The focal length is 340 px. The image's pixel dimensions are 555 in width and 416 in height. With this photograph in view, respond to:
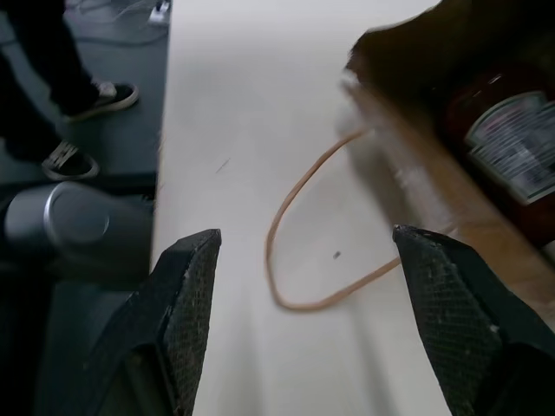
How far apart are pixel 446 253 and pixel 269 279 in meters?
0.152

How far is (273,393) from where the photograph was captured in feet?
0.607

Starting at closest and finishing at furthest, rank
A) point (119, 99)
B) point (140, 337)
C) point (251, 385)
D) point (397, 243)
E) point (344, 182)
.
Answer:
point (140, 337) → point (397, 243) → point (251, 385) → point (344, 182) → point (119, 99)

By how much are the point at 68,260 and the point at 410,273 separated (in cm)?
33.4

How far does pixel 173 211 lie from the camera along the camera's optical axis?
243mm

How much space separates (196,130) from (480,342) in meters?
0.261

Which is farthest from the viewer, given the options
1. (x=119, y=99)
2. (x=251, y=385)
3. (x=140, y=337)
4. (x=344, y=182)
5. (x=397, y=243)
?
(x=119, y=99)

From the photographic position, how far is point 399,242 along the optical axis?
100mm

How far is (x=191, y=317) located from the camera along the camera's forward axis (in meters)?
0.073

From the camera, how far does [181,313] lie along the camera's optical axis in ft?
0.219

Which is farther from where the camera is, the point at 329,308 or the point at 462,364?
the point at 329,308

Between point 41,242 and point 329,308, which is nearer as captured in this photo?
point 329,308

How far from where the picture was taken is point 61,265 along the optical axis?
0.328m

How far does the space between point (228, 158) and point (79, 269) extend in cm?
20.3

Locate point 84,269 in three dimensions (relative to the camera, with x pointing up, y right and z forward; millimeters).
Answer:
(-65, -193, 351)

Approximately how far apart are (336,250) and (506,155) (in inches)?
4.72

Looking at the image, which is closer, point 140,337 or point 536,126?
point 140,337

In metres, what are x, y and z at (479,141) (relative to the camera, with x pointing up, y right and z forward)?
(0.042, 0.134, 0.220)

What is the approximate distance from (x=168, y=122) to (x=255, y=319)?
17.9 centimetres

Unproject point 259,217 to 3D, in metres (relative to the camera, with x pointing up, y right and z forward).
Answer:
(-0.008, -0.009, 0.241)

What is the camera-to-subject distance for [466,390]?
6.6 centimetres

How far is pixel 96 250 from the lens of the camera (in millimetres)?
357

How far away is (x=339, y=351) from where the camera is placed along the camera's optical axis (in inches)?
7.85
